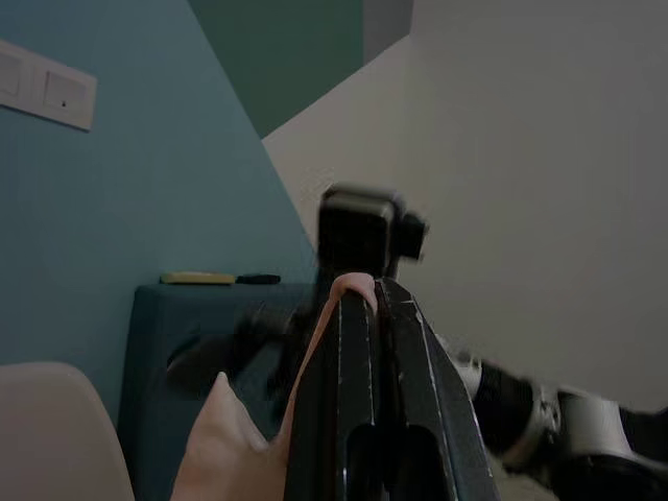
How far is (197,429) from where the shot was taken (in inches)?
4.55

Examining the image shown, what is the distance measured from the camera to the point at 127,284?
805 millimetres

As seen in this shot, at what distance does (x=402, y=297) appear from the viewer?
9.0 centimetres

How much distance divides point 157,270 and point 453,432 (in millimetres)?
855

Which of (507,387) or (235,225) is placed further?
(235,225)

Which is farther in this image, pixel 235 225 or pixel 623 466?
pixel 235 225

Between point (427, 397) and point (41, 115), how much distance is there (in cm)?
78.1

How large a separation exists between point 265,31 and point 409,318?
1000 mm

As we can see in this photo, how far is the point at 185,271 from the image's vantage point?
0.862m

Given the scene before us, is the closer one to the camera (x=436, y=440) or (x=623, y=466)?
(x=436, y=440)

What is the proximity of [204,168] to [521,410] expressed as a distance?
75.6 cm

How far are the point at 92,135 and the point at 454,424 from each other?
0.805 m

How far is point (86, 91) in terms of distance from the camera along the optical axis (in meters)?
0.692

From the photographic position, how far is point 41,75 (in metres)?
0.644

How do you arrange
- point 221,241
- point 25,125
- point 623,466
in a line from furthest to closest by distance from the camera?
point 221,241 > point 25,125 > point 623,466

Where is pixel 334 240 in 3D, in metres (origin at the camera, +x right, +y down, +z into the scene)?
(-0.001, -0.004, 0.218)

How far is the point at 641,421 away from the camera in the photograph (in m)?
0.285

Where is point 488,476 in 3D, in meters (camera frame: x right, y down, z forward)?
(0.022, 0.033, 0.061)

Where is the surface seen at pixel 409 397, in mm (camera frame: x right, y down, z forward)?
(11, 23, 66)

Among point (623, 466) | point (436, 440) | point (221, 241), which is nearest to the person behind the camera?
point (436, 440)

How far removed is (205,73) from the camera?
2.789ft

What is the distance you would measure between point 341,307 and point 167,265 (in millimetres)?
833

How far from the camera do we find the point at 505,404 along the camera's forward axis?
0.291 m
